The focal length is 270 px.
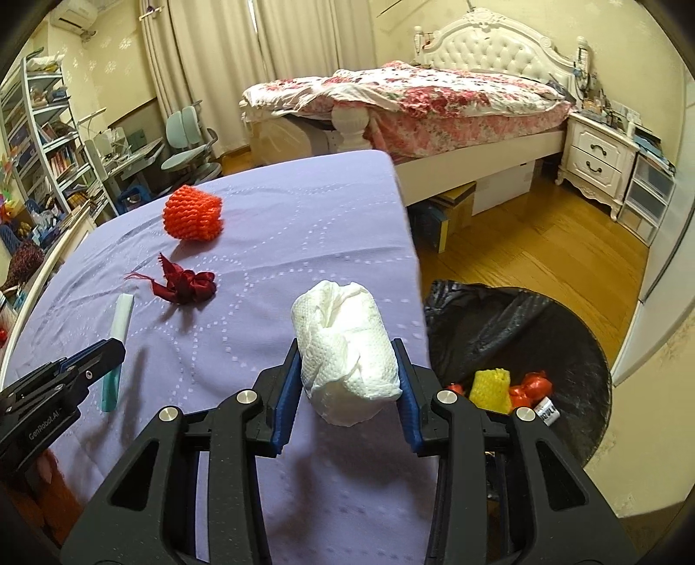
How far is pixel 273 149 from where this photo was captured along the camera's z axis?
151.5 cm

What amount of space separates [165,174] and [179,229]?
8.930 feet

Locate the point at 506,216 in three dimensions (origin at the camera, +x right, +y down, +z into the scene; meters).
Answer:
(0.822, -0.337, 1.195)

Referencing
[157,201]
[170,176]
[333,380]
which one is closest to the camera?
[333,380]

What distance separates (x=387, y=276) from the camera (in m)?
0.192

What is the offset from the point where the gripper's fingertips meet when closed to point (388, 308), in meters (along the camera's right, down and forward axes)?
(0.024, -0.019, 0.042)

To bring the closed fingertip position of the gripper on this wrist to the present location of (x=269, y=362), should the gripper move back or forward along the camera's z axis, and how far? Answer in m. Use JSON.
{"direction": "forward", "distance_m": 0.028}

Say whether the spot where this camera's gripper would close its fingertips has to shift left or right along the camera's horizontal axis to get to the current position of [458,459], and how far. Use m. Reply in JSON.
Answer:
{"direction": "right", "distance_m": 0.026}

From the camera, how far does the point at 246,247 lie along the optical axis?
0.823 feet

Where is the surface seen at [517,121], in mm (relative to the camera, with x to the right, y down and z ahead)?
(763, -721, 873)

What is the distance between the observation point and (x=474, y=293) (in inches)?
12.98

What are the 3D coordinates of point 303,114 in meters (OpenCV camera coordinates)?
(-0.143, -0.527, 0.724)

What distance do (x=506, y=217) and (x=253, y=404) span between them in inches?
57.00

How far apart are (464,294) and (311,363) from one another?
28.5 cm

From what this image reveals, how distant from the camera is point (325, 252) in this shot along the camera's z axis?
0.728ft

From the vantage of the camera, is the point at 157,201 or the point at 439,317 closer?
the point at 439,317

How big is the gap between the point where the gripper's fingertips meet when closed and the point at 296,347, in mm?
32

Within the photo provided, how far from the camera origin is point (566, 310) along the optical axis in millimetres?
276

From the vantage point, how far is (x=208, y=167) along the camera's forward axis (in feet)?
7.038

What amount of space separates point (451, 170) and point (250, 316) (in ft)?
3.120

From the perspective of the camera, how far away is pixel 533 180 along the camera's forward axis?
1.410 meters

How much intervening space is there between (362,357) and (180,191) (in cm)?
28.6

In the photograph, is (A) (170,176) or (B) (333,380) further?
(A) (170,176)

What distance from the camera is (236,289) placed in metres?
0.210

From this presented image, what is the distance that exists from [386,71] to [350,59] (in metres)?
0.925

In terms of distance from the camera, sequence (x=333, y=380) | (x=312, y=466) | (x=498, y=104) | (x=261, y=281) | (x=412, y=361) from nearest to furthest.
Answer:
(x=333, y=380) → (x=312, y=466) → (x=412, y=361) → (x=261, y=281) → (x=498, y=104)

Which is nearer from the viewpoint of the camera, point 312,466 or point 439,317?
point 312,466
